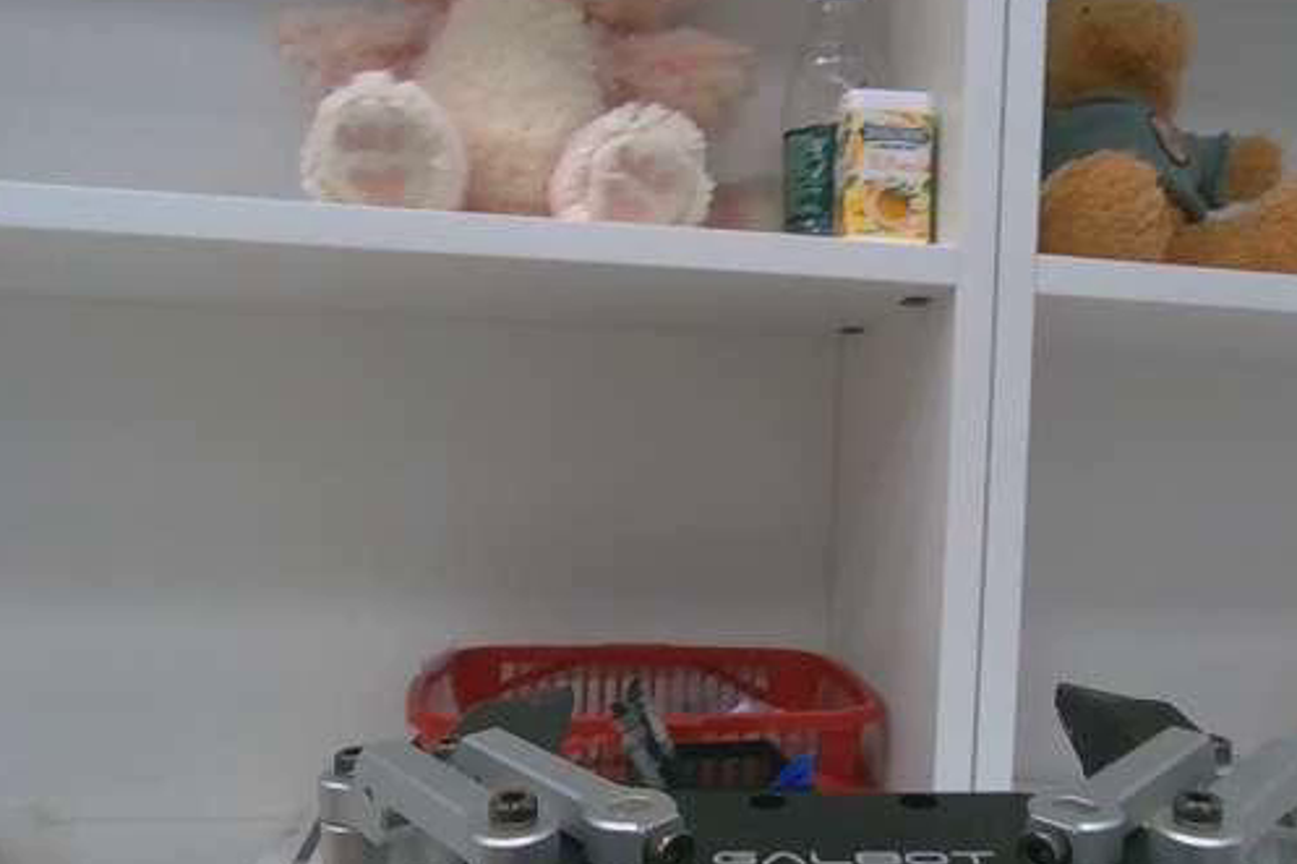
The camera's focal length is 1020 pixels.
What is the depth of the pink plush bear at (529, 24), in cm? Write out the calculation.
Actual size: about 19.9 cm
Opposite edges: (339, 11), (716, 37)
Apparent size = sqrt((716 - 339)^2 + (37 - 11)^2) = 378 px
Distance = focal length * actual size / apparent size = 1020 * 19.9 / 378 = 53.7 cm
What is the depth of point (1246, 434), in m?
0.747
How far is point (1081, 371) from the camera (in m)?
0.727
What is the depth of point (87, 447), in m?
0.623
